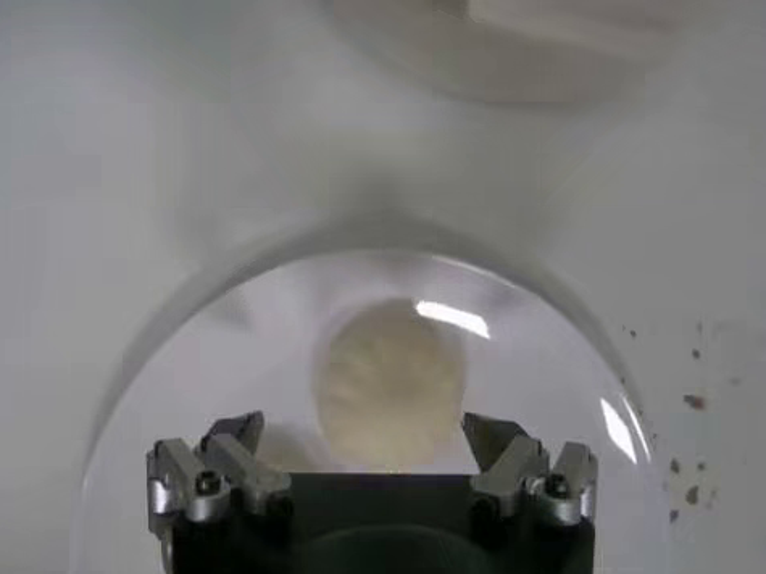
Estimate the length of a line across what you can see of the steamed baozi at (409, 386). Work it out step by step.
True size ≈ 8.1 cm
Edge pixels: (320, 373), (462, 394)
Apparent size = √((462 - 320)² + (394 - 373)²) = 144 px
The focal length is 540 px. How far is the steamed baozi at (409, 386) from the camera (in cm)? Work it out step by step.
Distance = focal length · true size / apparent size = 540 · 8.1 / 144 = 30.4 cm
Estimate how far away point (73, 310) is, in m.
0.287
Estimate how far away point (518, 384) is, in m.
0.304
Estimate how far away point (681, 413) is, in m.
0.322
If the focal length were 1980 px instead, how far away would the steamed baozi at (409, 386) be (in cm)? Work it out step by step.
Distance = focal length · true size / apparent size = 1980 · 8.1 / 144 = 111.4 cm
